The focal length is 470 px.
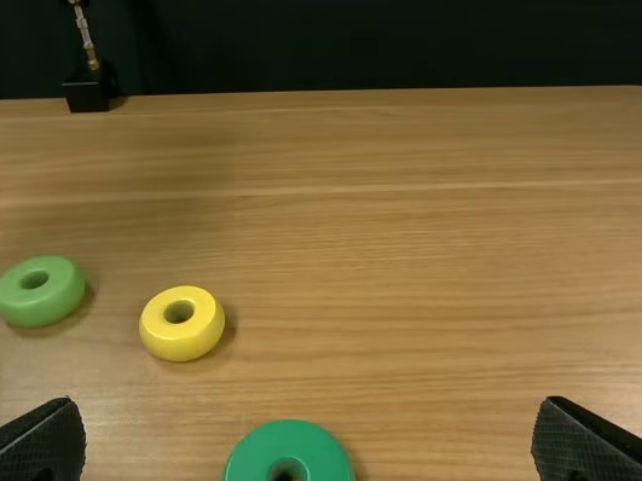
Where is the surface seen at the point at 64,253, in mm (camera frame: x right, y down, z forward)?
(-192, 10, 344)

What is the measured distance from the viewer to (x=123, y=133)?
0.50m

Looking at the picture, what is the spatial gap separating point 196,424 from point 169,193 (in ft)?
0.75

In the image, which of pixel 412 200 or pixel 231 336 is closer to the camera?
pixel 231 336

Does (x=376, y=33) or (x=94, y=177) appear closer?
(x=94, y=177)

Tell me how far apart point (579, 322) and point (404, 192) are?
0.17 m

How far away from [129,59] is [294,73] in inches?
9.20

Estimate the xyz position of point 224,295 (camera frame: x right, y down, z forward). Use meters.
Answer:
(-0.065, 0.037, 0.311)

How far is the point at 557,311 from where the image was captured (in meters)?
0.30

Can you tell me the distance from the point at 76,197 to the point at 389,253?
10.79 inches

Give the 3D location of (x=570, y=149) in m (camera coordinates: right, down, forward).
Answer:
(0.249, -0.091, 0.478)

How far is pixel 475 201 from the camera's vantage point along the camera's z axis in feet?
1.32

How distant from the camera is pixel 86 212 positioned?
1.266ft

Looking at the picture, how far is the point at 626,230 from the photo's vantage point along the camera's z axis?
1.219 feet

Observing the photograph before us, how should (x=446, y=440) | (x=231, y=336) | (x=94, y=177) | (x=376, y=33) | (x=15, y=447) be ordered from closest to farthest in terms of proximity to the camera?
1. (x=15, y=447)
2. (x=446, y=440)
3. (x=231, y=336)
4. (x=94, y=177)
5. (x=376, y=33)

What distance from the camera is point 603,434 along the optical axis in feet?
0.24

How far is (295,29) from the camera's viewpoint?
63.7cm

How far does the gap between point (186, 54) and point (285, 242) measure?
0.43 m

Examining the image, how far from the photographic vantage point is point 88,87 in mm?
531

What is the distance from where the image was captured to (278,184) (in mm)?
421

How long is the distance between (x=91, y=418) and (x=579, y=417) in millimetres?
236

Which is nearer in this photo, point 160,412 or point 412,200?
point 160,412

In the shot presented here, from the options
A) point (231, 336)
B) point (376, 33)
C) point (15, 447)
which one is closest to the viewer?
point (15, 447)
